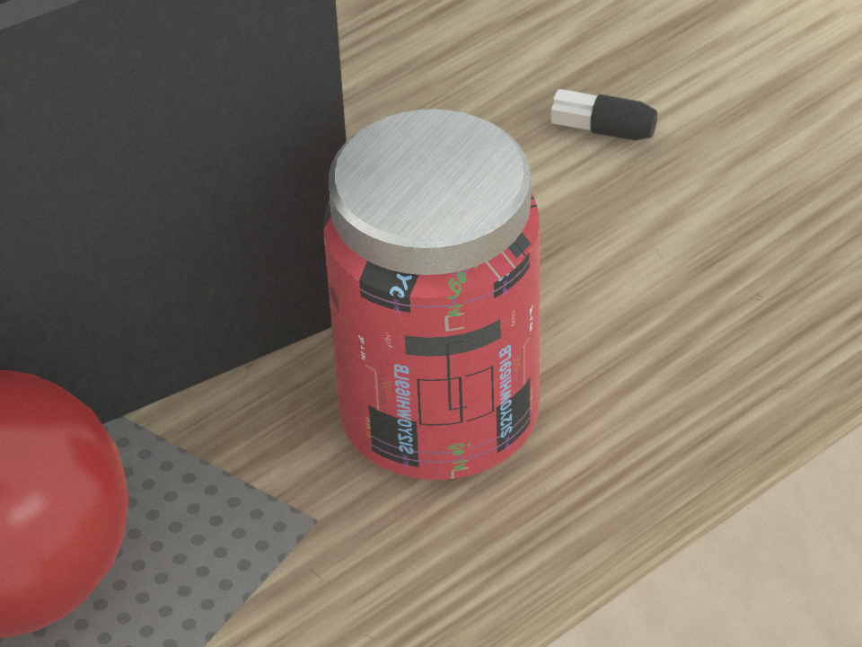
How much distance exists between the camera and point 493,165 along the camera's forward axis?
75.6 cm

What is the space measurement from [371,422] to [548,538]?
66mm

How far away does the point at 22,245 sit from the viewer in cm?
76.4

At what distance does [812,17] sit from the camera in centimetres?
96.7

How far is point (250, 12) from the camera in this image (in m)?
0.750

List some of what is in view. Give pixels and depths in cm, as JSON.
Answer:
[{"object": "plug", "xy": [604, 115], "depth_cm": 91.5}]

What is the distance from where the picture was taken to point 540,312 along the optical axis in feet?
2.835

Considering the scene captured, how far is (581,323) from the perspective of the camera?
33.84 inches

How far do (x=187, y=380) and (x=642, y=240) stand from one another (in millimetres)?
168

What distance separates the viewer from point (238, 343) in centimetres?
84.1

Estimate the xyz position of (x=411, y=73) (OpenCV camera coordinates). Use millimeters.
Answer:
(-7, -94, 952)

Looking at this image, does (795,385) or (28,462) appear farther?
(795,385)

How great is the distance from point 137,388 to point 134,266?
54 millimetres

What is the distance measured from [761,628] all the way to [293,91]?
852 mm

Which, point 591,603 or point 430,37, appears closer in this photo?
point 591,603

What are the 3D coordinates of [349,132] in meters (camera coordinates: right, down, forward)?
(-0.030, -0.070, 0.930)

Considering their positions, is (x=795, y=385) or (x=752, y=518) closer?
(x=795, y=385)

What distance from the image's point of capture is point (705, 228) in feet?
2.918
